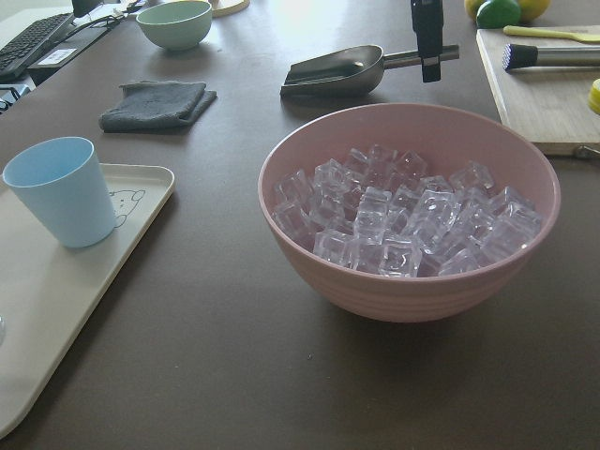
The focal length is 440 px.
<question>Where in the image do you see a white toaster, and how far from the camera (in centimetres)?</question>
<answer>White toaster not found</answer>
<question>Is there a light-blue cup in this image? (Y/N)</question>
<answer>Y</answer>
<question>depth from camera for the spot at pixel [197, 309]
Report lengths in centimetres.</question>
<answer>35.4</answer>
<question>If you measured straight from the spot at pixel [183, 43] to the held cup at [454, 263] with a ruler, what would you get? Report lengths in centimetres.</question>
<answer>Not in view</answer>
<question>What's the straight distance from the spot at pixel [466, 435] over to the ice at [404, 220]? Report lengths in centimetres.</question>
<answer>14.1</answer>
